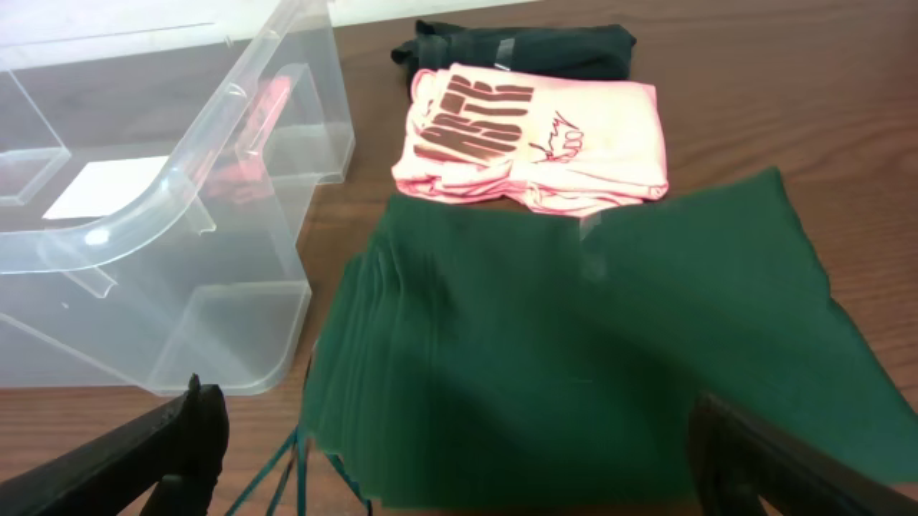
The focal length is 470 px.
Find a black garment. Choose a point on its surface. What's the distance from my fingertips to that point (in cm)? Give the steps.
Where the fingertips would meet: pixel (453, 426), depth ≈ 9.5 cm
Black garment: pixel (584, 52), depth ≈ 38.0 cm
Forward = object depth − fingertip depth = 38.0 − 9.5 = 28.5 cm
Right of the fingertips ≈ 10.6 cm
Down from the fingertips ≈ -20.2 cm
Distance = √(forward² + right² + down²) = √(28.5² + 10.6² + (-20.2)²) = 36.5 cm
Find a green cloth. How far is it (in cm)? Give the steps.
Location: (527, 343)
Opposite edges: (314, 364), (854, 325)
Apparent size = √((854 − 314)² + (364 − 325)²) = 541 px
Real size ≈ 24.0 cm
Depth = focal length × real size ÷ apparent size = 470 × 24.0 ÷ 541 = 20.9 cm
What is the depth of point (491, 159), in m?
0.299
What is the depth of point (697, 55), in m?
0.415
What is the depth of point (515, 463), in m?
0.188
